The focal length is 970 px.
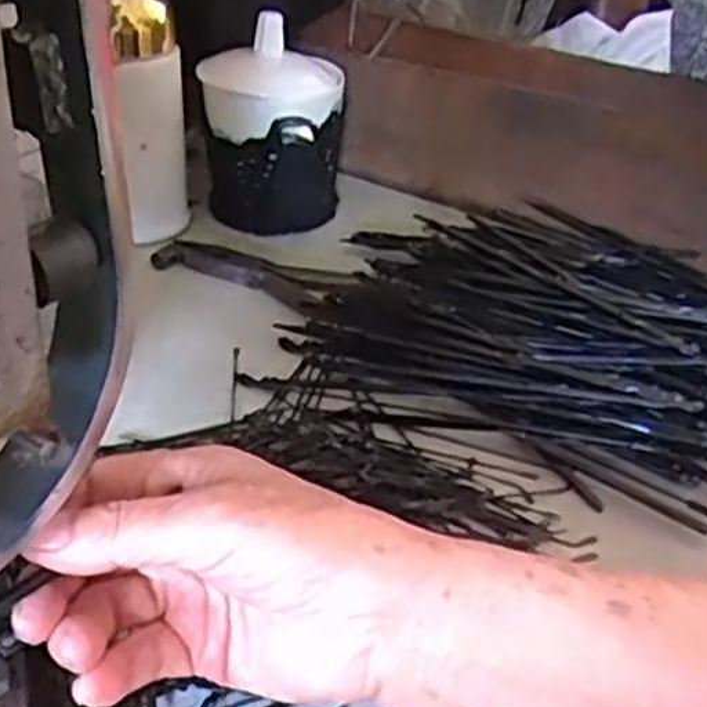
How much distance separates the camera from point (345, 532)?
27.7 cm

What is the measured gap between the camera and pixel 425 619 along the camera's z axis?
279 mm

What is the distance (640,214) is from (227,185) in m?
0.261

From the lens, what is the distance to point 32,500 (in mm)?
268

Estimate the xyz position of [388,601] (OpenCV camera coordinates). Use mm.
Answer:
(10, 69, 276)

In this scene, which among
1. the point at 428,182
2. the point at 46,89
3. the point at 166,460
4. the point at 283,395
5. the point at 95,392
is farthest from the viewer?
the point at 428,182

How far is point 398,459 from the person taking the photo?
0.440 m

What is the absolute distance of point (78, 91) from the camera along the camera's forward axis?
0.230 metres

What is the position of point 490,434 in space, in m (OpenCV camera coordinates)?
(0.063, 0.037, 0.454)

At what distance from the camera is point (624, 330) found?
0.487 meters

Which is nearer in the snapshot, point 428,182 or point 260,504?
point 260,504

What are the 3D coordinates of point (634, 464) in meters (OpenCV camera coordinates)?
(0.123, 0.049, 0.435)

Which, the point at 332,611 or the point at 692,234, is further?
the point at 692,234

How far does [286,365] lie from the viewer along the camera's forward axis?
501 millimetres

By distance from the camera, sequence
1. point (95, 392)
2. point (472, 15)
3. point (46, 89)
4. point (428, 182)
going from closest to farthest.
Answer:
point (46, 89)
point (95, 392)
point (428, 182)
point (472, 15)

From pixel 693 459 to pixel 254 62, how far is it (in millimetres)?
343

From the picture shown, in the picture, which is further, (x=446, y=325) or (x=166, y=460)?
(x=446, y=325)

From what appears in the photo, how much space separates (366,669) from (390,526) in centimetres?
4.1

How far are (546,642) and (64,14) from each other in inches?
8.27

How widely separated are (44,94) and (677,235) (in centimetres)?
46.7

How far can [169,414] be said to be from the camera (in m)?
0.473

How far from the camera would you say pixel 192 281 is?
0.572m

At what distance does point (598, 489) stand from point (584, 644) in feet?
0.515
